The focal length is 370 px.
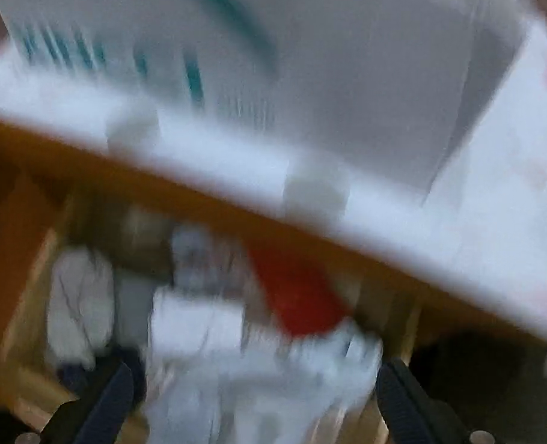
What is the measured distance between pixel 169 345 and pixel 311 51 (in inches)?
10.75

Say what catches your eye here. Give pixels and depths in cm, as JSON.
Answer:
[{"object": "drawer", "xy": [197, 338], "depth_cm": 31.6}]

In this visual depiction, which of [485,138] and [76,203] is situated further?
[76,203]

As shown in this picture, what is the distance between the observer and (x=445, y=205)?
6.95 inches

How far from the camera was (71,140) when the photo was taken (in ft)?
0.603

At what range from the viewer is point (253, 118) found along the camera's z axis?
18.0 cm

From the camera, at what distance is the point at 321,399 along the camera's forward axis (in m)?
0.309

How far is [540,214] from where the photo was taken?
181 mm

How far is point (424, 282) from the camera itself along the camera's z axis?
0.549 ft

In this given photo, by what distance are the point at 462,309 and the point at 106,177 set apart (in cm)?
20.6

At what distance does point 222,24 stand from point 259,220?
91 mm

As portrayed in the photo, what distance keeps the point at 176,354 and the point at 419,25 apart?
31.0cm

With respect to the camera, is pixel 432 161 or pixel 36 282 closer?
pixel 432 161

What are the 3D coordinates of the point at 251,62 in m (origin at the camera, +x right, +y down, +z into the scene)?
(-0.008, -0.068, 0.146)

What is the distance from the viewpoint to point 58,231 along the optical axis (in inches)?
12.87

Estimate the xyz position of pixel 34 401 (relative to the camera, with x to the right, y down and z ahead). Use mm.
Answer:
(-200, 144, 236)

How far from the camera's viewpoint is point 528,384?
0.914 feet

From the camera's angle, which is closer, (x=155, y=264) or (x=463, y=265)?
(x=463, y=265)
